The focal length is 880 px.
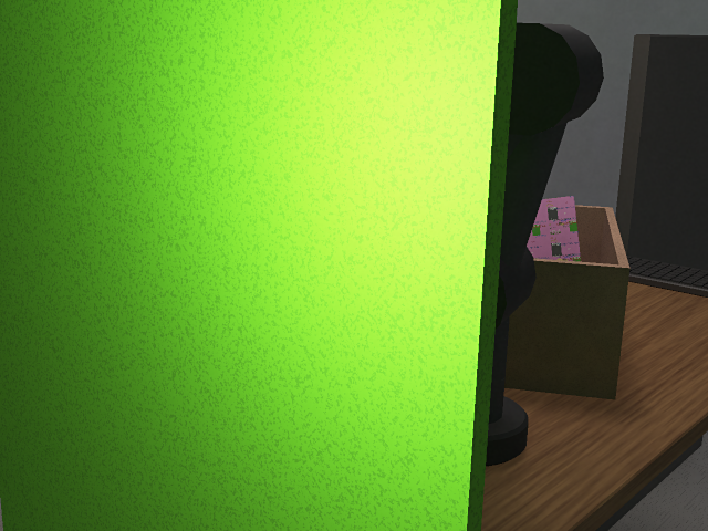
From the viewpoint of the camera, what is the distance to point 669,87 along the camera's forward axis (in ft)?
6.839

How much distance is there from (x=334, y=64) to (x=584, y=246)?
0.882m

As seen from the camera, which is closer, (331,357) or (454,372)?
(454,372)

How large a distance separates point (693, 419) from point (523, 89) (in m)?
0.485

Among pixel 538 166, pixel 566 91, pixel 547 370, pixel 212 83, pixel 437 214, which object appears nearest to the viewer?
pixel 437 214

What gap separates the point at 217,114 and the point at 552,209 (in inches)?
25.66

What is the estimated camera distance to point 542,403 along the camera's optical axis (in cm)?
108.0

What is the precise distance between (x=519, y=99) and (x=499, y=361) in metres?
0.278

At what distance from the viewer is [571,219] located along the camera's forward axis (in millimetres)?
1240

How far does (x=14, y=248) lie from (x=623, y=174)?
147.1 centimetres

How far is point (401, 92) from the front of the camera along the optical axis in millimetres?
601

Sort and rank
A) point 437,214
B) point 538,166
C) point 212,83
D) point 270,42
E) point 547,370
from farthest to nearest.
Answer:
point 547,370 → point 538,166 → point 212,83 → point 270,42 → point 437,214

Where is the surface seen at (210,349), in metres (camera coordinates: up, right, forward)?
(-0.075, -0.129, 0.794)

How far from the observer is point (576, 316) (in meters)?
1.079

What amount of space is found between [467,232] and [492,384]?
37.8cm

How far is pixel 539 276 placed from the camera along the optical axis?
3.530 feet

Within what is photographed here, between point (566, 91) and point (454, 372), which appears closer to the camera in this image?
point (454, 372)

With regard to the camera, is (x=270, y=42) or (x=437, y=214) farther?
(x=270, y=42)

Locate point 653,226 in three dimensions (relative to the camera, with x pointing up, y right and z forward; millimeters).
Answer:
(97, 737, 2170)

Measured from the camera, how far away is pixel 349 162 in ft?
2.112

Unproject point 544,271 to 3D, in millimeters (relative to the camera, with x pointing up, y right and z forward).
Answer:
(-7, 232, 1073)

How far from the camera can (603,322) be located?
107.3cm

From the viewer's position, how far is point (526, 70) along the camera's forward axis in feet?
2.633
